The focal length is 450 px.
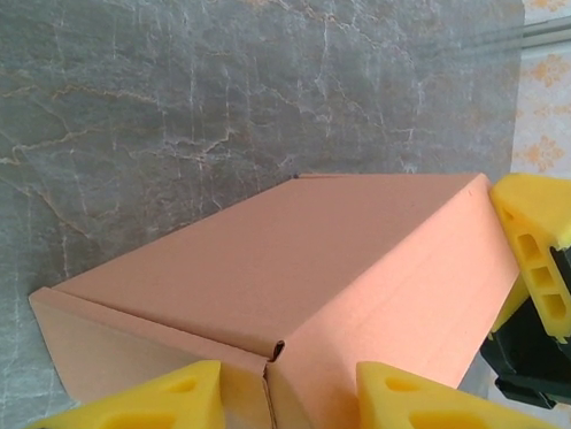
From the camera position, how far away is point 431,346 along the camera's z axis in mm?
124

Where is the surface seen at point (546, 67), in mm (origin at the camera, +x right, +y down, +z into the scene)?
(422, -238, 728)

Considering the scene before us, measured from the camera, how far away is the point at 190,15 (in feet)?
0.63

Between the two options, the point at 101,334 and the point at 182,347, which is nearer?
the point at 182,347

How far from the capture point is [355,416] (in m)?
0.09

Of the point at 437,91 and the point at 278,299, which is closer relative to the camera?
the point at 278,299

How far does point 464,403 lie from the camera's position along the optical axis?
72 millimetres

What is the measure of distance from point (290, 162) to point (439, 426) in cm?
19.2

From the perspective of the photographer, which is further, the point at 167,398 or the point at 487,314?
the point at 487,314

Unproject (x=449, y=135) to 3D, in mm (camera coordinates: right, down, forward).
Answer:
(165, -79, 453)

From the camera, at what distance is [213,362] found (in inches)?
3.44

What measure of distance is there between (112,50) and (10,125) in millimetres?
47

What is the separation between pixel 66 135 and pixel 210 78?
0.07 metres

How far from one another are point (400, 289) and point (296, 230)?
0.05 metres

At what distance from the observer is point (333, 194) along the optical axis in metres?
0.19

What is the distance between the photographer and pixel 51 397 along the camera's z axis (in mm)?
152

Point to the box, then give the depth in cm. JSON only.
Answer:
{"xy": [300, 251], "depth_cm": 13.4}

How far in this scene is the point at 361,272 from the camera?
0.363ft
